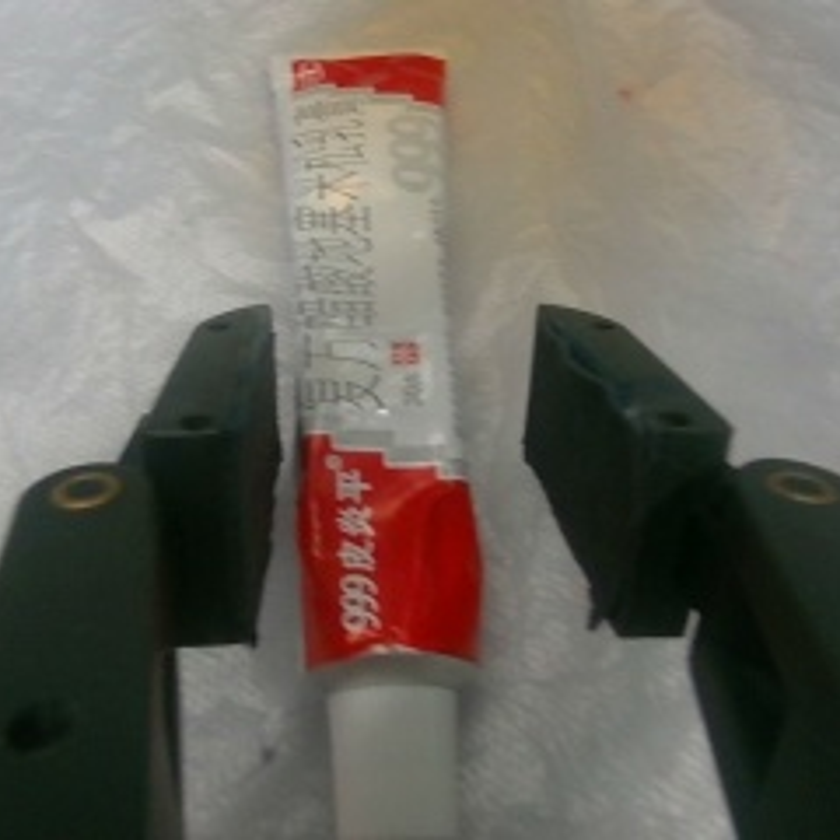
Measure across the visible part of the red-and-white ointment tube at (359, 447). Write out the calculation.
True span ≈ 2.0 cm
Endpoints: (304, 451), (458, 441)
Apparent span = √((458 − 304)² + (451 − 441)²) = 154 px
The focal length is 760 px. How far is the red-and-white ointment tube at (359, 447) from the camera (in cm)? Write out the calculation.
Depth = focal length × true span / apparent span = 760 × 2.0 / 154 = 9.9 cm
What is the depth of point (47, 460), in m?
0.111
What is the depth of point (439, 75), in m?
0.143
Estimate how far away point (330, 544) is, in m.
0.093
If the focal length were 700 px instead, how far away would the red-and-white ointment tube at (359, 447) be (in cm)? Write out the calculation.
Depth = focal length × true span / apparent span = 700 × 2.0 / 154 = 9.1 cm
